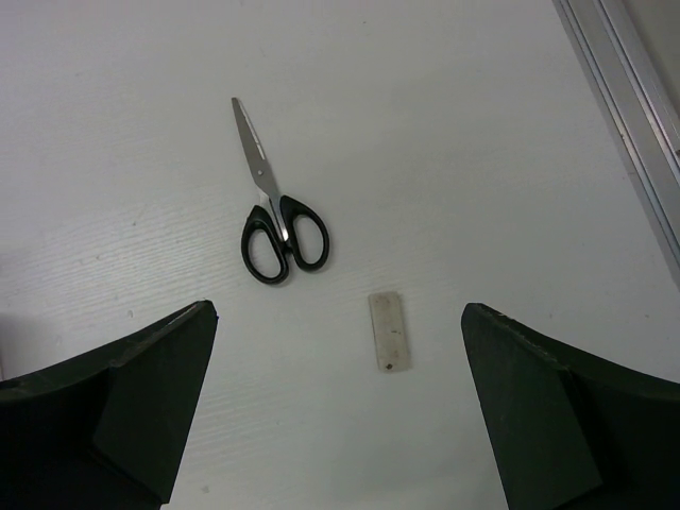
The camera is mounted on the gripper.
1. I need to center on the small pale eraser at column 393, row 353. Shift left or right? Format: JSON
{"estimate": "right"}
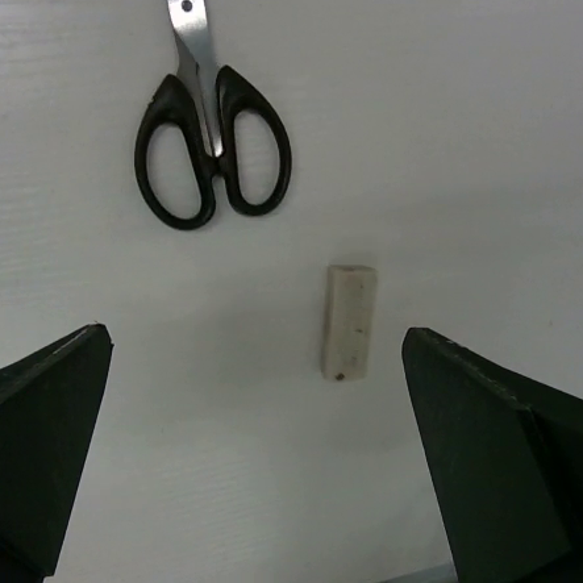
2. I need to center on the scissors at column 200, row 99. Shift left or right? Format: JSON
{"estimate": "left"}
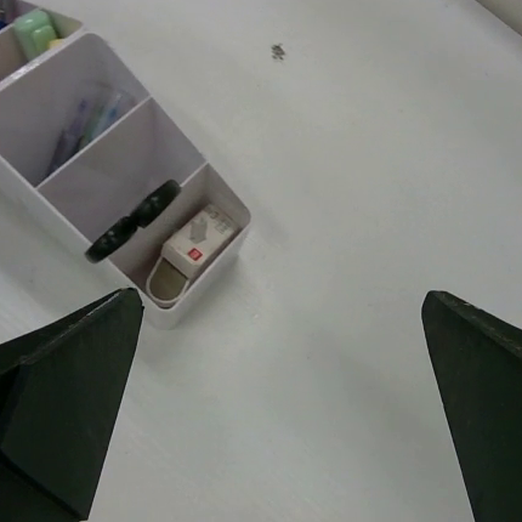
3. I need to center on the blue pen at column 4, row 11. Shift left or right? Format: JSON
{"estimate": "left"}
